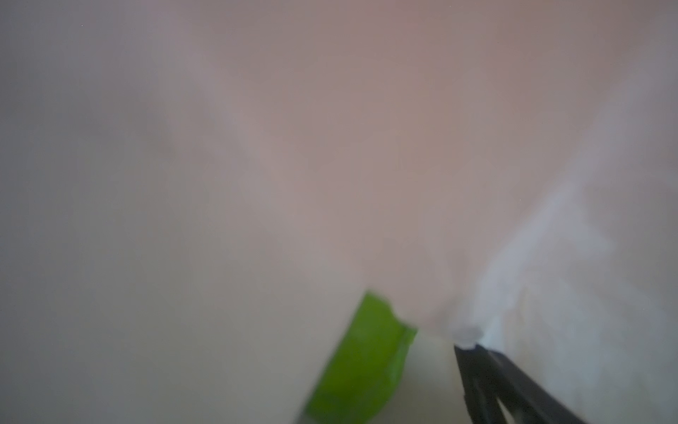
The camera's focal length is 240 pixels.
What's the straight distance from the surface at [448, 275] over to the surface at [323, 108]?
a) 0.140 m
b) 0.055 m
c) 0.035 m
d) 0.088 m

a) 0.140 m

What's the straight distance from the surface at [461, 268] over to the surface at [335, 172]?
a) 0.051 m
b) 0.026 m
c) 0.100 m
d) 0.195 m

c) 0.100 m

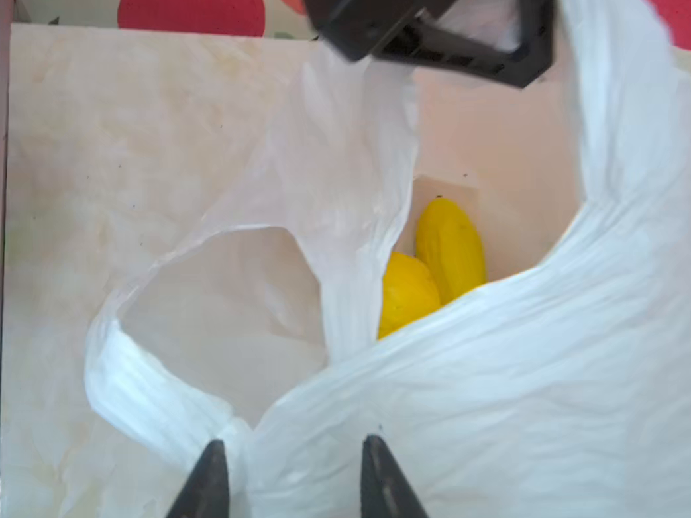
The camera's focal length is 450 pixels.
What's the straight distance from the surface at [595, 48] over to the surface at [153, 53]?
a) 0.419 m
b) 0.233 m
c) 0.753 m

a) 0.419 m

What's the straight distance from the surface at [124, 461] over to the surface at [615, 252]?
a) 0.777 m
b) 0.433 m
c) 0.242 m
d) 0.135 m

c) 0.242 m

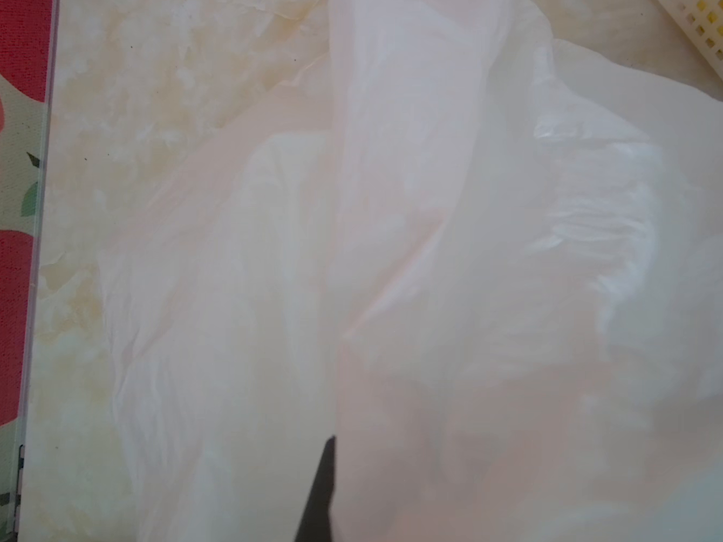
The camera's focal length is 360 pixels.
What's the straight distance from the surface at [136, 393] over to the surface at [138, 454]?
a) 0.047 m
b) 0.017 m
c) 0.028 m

a) 0.047 m

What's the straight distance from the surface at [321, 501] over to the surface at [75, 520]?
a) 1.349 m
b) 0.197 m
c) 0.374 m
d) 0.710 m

c) 0.374 m

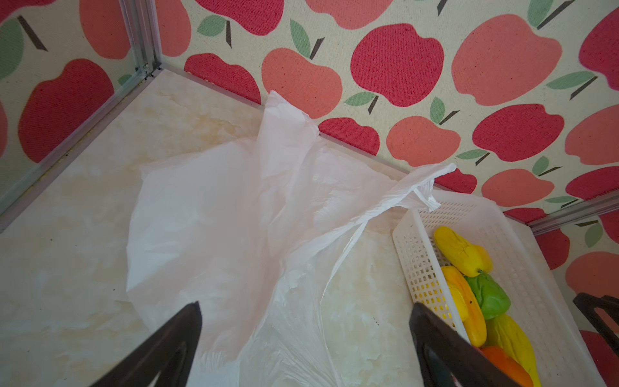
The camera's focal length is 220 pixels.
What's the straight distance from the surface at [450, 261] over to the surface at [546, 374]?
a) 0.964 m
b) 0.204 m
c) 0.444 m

b) 0.204 m

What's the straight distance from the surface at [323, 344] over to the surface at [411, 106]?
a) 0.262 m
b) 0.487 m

b) 0.487 m

